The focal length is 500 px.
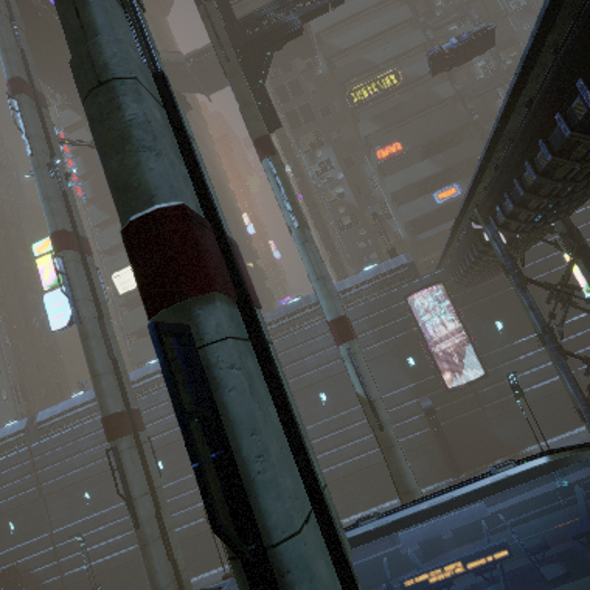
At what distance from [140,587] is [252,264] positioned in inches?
1314

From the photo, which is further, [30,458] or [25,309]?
[25,309]

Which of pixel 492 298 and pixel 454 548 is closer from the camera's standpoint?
pixel 454 548

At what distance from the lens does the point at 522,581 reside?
376 inches

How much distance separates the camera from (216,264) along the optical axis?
587 centimetres

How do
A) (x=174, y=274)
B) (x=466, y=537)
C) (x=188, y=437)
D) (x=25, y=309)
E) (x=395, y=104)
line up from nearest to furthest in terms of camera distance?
1. (x=188, y=437)
2. (x=174, y=274)
3. (x=466, y=537)
4. (x=395, y=104)
5. (x=25, y=309)

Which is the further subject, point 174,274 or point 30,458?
point 30,458

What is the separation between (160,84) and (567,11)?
7.15 meters

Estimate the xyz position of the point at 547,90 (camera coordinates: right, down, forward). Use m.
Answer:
(5.28, -4.30, 10.00)

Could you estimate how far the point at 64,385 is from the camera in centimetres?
6244

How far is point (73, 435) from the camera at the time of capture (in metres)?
36.2

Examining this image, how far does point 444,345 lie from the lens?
32005 millimetres

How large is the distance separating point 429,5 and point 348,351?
43822 millimetres

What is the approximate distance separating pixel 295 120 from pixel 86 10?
43998 mm

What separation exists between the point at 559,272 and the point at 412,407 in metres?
12.6

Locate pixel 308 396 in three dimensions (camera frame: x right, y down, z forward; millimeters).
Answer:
(909, 6600, 33370)

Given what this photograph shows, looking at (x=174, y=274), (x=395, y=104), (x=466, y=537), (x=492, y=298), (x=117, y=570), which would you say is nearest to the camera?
(x=174, y=274)

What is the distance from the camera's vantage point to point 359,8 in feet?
152

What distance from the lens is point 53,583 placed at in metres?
35.1

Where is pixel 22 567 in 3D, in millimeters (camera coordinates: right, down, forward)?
(-18543, 18421, 35688)

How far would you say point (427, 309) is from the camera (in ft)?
106

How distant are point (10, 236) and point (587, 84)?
68744mm

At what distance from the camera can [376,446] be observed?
105 feet
